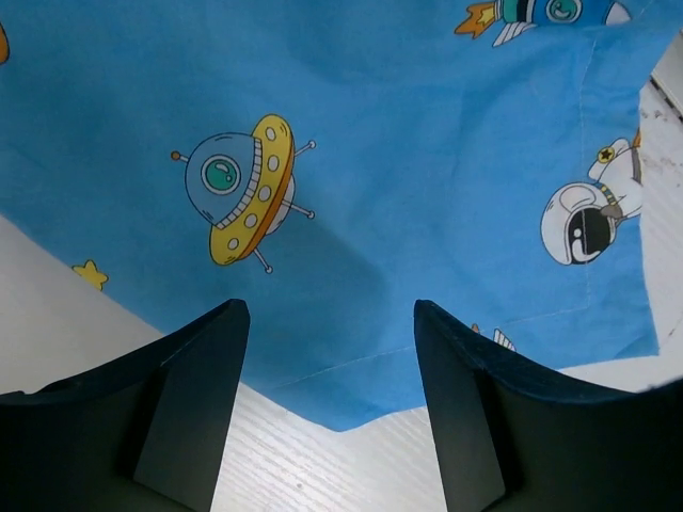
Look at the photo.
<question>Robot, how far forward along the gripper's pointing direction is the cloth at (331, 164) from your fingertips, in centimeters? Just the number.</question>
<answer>4.8</answer>
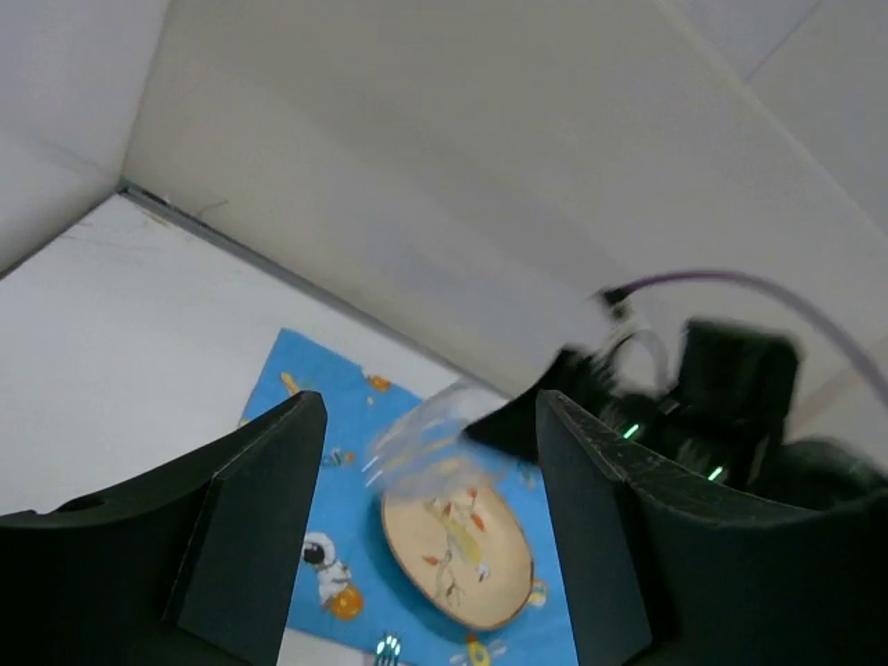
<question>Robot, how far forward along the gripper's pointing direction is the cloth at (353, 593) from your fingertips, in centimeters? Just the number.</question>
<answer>4.9</answer>
